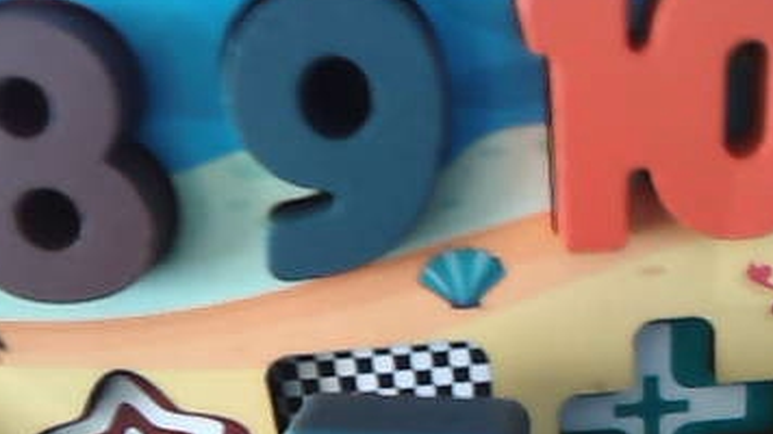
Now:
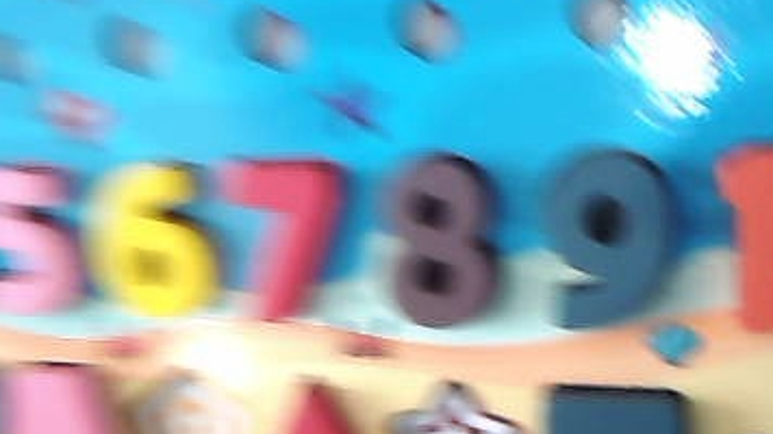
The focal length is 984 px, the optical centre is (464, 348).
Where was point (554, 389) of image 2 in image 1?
[284, 363]
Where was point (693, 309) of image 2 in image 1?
[488, 223]
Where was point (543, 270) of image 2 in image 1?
[244, 188]
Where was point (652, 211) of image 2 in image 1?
[417, 79]
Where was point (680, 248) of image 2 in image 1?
[464, 133]
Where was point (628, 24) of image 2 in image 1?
out of view
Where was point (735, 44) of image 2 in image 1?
out of view
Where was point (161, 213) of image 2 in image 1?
out of view
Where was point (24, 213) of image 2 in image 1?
out of view
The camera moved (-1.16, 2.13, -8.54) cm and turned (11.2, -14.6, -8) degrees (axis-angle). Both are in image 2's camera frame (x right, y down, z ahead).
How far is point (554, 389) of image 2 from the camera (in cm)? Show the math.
In image 1: (284, 363)
Lens distortion: small
Without the rotation = (284, 363) rotated by (-11.2, 14.6, 8) degrees = (522, 549)
Parallax in y = 549 - 389 = 160 px
Pixels from centre = 549 - 348 = 201 px
Depth = (focal length · move down - pixels from centre · move ahead) / parallax = (984 · 2.13 - 201 · (-8.54)) / 160 = (2095.92 - (-1716.54)) / 160 = 3812.46 / 160 = 23.8 cm
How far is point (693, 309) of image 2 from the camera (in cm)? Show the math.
In image 1: (488, 223)
Lens distortion: small
Without the rotation = (488, 223) rotated by (-11.2, 14.6, 8) degrees = (750, 438)
Parallax in y = 438 - 309 = 129 px
Pixels from centre = 438 - 348 = 90 px
Depth = (focal length · move down - pixels from centre · move ahead) / parallax = (984 · 2.13 - 90 · (-8.54)) / 129 = (2095.92 - (-768.6)) / 129 = 2864.52 / 129 = 22.2 cm
